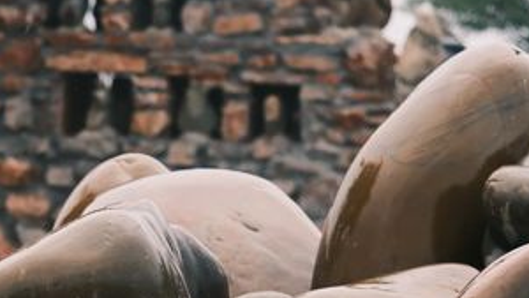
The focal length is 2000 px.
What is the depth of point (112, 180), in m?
3.268
